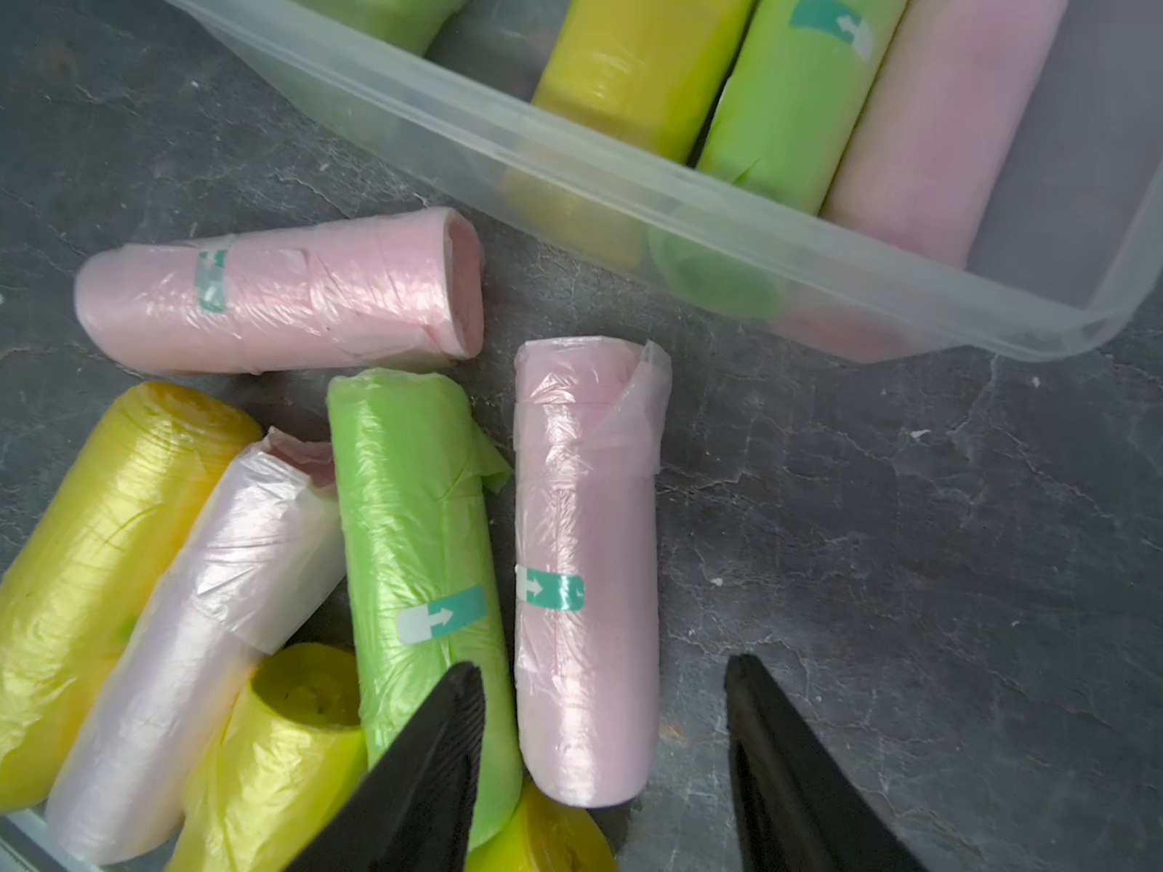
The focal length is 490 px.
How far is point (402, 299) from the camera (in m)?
0.165
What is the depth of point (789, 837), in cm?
6.8
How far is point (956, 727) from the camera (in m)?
0.183
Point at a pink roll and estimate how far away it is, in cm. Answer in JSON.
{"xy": [360, 292], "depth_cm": 16.5}
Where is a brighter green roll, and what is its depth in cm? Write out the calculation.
Pixel: (419, 464)
Opposite edges: (353, 615), (497, 600)
Size in pixels = √((497 − 353)² + (615 − 600)²) = 145 px
Physical size ≈ 4.6 cm
Depth = focal length × physical size / size in pixels = 490 × 4.6 / 145 = 15.5 cm
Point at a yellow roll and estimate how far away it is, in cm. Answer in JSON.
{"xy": [22, 676], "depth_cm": 16.3}
